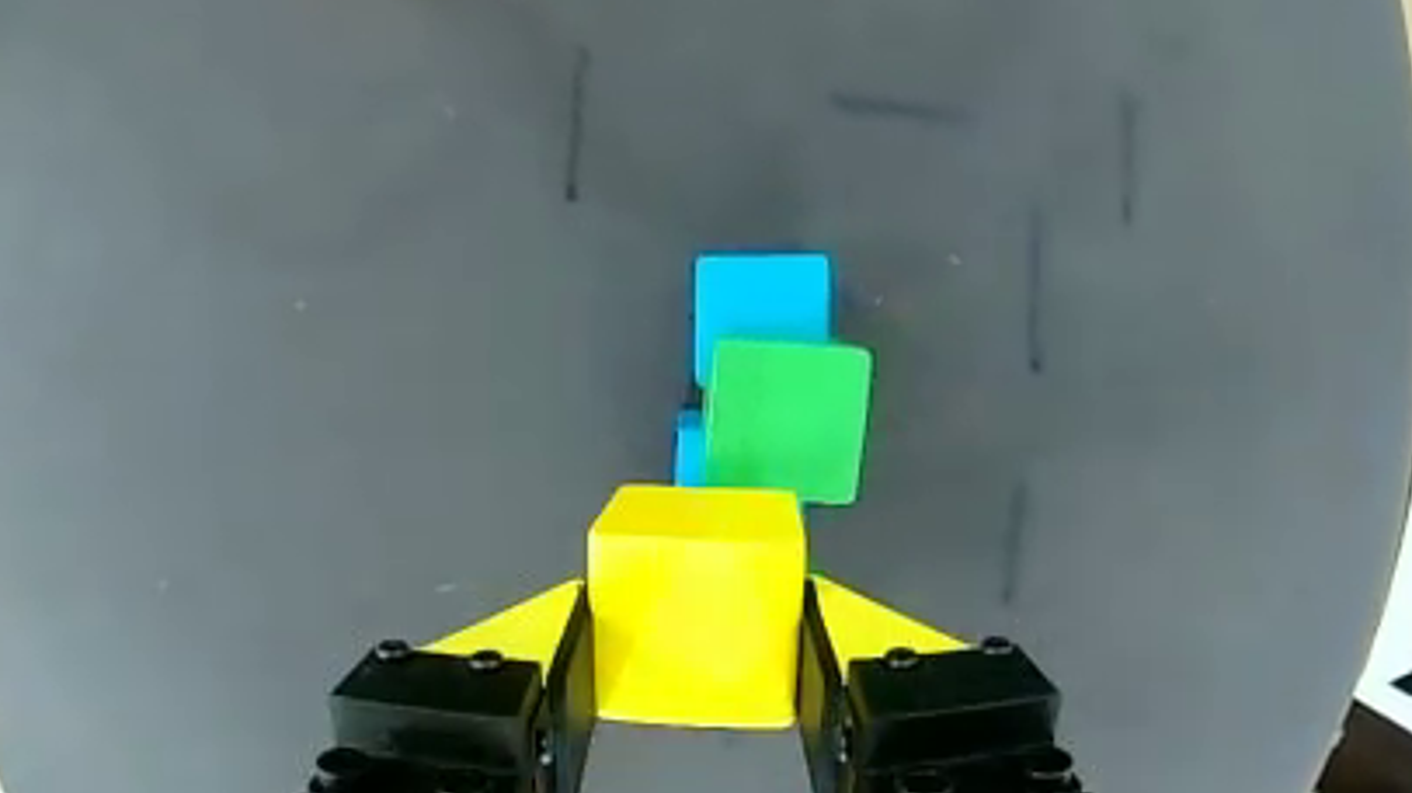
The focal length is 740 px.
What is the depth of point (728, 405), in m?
0.135
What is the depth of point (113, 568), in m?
0.188
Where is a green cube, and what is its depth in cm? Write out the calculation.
Pixel: (787, 401)
Endpoints: (709, 415), (865, 426)
Span in pixels = √((865 − 709)² + (426 − 415)²) = 156 px
Actual span ≈ 2.9 cm
Distance = focal length × actual span ÷ span in pixels = 740 × 2.9 ÷ 156 = 13.8 cm
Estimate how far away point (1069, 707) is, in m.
0.203
